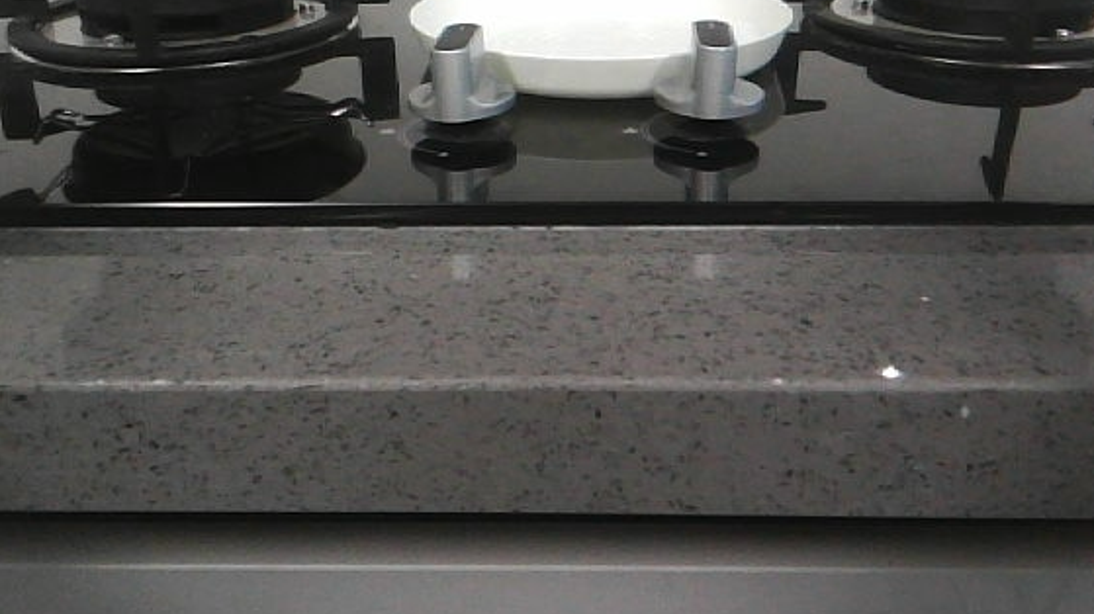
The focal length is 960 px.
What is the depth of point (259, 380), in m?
0.234
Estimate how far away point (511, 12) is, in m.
0.537
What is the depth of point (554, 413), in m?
0.235
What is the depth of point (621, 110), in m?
0.400
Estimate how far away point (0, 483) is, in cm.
24.5
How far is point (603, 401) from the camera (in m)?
0.233
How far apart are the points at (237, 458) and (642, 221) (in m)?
0.141
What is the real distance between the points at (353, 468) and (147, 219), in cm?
12.6
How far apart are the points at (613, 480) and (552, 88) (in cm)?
19.6
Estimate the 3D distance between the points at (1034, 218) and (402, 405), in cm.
20.8
